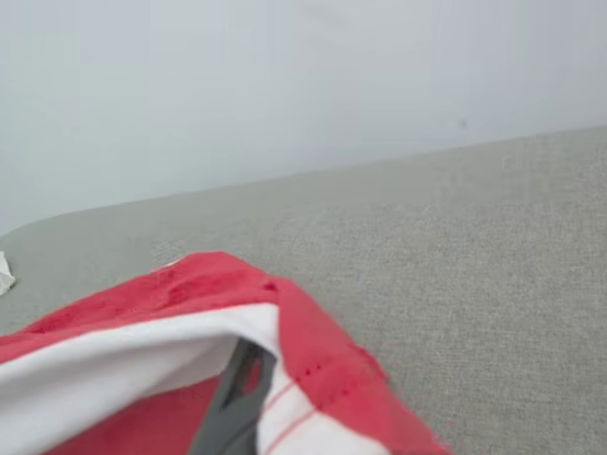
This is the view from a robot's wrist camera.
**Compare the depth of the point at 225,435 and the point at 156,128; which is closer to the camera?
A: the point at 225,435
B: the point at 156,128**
A

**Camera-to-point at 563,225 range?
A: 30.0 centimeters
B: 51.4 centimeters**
A

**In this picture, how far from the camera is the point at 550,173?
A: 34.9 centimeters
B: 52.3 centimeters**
A

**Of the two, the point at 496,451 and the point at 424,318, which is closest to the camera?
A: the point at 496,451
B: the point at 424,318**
A

